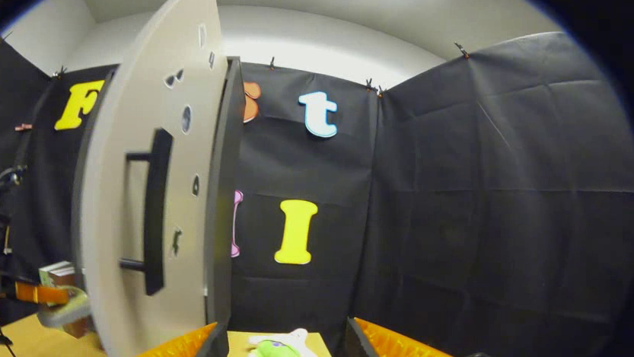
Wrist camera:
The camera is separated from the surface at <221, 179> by 46.7 cm.
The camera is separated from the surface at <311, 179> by 105.5 cm.
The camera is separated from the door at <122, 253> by 13.5 cm.
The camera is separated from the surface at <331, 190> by 107.9 cm.
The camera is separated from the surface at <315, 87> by 113.0 cm.
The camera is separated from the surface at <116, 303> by 11.1 cm.
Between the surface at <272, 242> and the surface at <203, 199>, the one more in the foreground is the surface at <203, 199>.
